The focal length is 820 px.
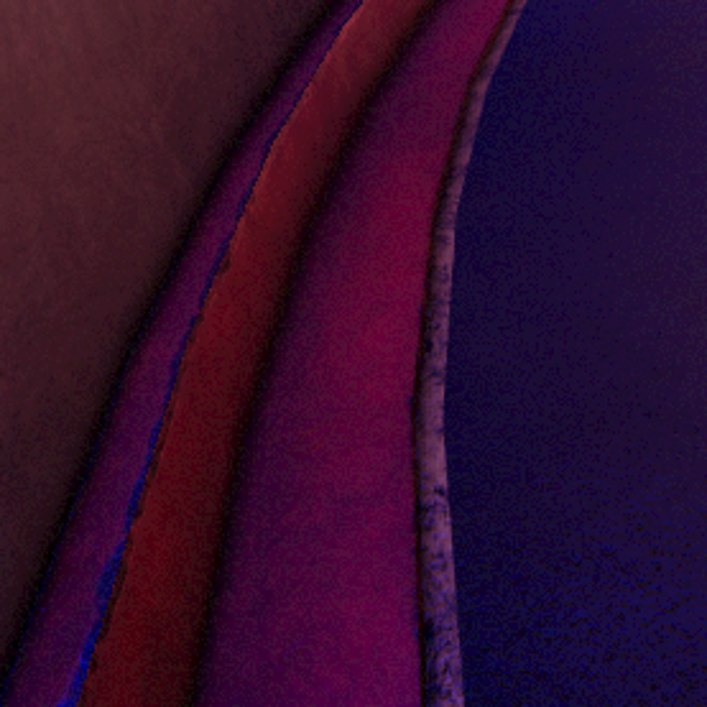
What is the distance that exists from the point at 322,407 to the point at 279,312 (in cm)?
180

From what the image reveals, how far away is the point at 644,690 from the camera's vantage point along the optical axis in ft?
16.6

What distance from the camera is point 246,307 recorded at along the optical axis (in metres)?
8.31

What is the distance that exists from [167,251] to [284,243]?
195cm

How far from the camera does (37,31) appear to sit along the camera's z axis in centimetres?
649

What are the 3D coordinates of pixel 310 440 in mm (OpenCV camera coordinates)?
(-434, 802, 7466)

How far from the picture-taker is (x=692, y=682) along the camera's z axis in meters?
5.04

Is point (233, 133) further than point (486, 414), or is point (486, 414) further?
point (233, 133)

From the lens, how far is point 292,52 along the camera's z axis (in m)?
12.1

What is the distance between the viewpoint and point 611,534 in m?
5.99

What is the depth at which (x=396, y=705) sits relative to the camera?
17.2 ft

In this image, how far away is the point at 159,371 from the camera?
6.73 m

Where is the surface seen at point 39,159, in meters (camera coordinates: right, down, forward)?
(-2.50, -1.53, 6.26)

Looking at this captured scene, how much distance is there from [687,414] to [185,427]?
396cm

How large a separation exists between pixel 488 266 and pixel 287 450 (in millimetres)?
3154

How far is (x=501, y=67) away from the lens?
13097 millimetres

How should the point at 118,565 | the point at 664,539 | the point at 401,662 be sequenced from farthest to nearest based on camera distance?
1. the point at 664,539
2. the point at 401,662
3. the point at 118,565

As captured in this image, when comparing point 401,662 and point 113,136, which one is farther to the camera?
point 113,136

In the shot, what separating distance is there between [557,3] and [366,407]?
9949mm

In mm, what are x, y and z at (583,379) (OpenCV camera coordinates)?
(1935, 229, 7282)

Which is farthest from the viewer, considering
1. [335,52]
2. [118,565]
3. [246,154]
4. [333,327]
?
[335,52]

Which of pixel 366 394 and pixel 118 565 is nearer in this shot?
pixel 118 565

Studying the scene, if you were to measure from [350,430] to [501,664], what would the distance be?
2.60 metres
